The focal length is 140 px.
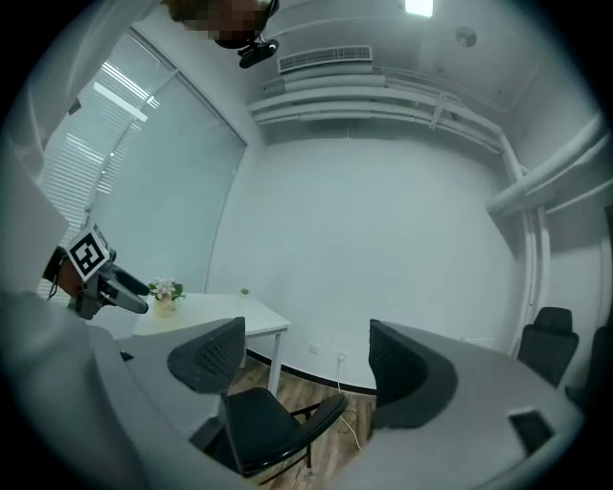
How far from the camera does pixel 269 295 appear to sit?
4.449ft

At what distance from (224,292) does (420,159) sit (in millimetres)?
2611

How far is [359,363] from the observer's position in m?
1.040

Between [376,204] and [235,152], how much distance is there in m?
1.540

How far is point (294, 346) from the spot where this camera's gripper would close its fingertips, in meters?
1.419

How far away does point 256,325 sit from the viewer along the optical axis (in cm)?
72.3

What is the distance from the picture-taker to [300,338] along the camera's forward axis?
121.4cm

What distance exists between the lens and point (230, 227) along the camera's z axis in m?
1.468

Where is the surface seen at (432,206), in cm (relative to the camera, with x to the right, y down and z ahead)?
(117.9, -39.6, 106.9)

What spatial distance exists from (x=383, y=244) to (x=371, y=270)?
24.8cm

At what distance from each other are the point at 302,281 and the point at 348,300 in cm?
43.7

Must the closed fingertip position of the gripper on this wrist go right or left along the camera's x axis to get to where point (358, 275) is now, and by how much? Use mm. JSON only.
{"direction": "right", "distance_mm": 450}

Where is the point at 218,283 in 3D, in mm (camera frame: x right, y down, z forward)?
(-945, 382, 1405)

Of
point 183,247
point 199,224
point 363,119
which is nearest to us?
point 183,247

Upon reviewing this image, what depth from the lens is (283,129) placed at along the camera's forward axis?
5.539ft

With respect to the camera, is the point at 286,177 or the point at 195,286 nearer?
the point at 195,286

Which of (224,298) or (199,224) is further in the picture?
(199,224)

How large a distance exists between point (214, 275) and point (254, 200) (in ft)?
3.080

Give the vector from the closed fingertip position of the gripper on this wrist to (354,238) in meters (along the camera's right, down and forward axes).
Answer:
(0.433, -0.138, 1.120)

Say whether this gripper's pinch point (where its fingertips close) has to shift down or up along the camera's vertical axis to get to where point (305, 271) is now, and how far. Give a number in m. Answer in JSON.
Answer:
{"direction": "down", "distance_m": 0.155}

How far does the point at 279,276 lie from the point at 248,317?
1.917ft

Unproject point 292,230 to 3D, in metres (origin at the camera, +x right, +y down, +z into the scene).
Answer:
(-0.132, -0.179, 1.396)

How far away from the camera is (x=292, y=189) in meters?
1.473

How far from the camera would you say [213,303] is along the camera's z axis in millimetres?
847

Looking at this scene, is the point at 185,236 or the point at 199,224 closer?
the point at 185,236

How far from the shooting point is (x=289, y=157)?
1.558 m

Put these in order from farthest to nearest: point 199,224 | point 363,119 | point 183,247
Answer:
point 363,119
point 199,224
point 183,247
